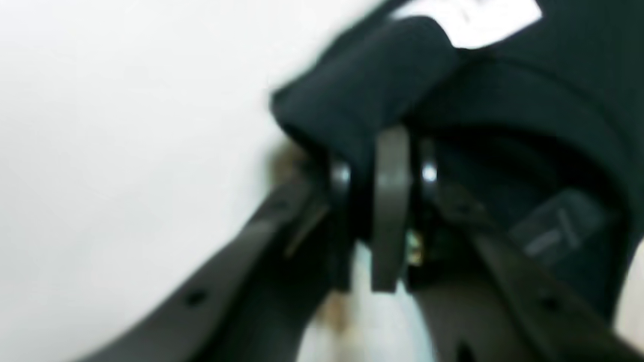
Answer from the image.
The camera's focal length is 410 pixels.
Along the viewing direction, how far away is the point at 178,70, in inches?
around 5.1 in
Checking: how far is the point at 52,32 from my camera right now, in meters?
around 0.116 m
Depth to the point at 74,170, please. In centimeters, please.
around 12.0 cm
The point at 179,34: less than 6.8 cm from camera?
no
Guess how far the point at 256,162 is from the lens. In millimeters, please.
around 141 mm
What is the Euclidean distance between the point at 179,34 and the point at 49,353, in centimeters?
around 9.7 cm
